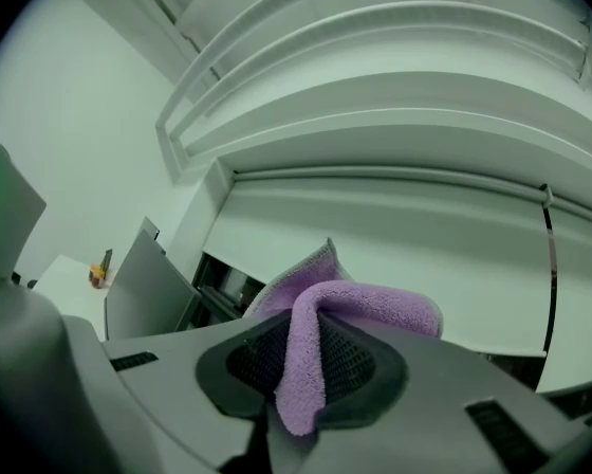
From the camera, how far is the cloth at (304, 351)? 93 millimetres
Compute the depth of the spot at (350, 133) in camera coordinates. 523 millimetres
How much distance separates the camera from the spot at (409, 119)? 387 millimetres
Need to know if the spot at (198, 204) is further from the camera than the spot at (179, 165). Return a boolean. False
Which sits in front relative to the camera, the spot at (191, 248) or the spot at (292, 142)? The spot at (292, 142)
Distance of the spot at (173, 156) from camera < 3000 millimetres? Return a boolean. True
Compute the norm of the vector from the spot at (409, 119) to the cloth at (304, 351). 674 millimetres
